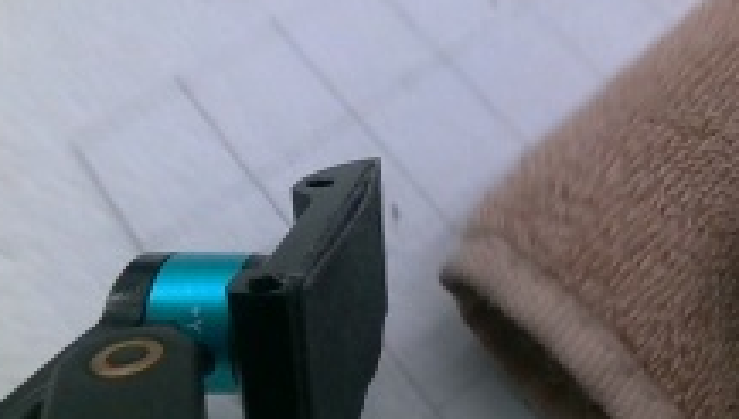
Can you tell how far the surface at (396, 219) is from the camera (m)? That's 0.12 m.
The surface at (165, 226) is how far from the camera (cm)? Depth: 12 cm.
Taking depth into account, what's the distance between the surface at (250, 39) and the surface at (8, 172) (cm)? approx 4 cm
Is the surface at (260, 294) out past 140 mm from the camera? No
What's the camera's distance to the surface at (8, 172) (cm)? Roughly 13 cm from the viewpoint.
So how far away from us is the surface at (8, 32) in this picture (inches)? Roughly 6 in from the viewpoint.
